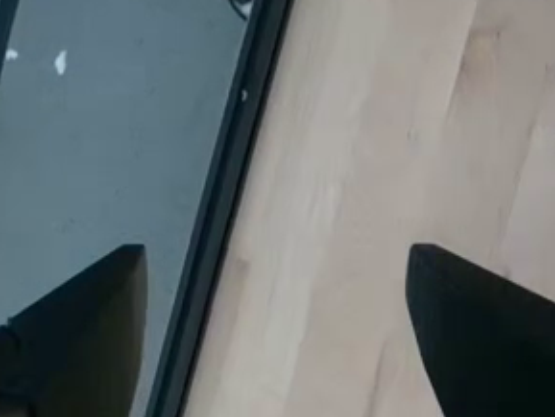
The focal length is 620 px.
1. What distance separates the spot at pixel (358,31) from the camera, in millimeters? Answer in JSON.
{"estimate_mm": 387}
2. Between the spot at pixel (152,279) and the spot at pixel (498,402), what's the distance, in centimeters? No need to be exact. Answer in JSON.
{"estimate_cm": 133}
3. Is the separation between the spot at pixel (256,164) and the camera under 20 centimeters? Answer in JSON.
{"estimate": false}
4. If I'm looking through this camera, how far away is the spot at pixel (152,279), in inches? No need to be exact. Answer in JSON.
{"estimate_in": 54}
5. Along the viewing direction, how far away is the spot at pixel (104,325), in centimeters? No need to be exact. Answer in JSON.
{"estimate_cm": 8}
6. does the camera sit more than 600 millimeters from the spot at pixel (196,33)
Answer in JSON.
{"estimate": true}
